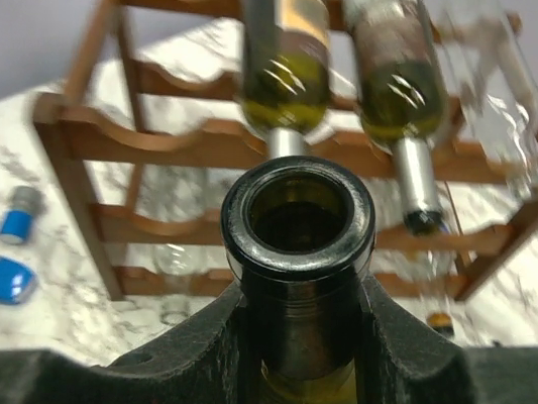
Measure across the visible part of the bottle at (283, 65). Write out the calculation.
Real size ~ 6.6 cm
Edges: (241, 65), (329, 65)
Size in the image = 329 - 241 = 88 px
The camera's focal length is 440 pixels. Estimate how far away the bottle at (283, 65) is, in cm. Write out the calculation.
Depth = focal length * real size / size in the image = 440 * 6.6 / 88 = 33.0 cm
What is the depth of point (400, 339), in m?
0.082
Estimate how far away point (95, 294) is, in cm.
48.4
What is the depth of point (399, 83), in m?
0.333
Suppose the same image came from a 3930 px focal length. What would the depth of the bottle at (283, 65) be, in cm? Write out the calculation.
Depth = focal length * real size / size in the image = 3930 * 6.6 / 88 = 294.8 cm
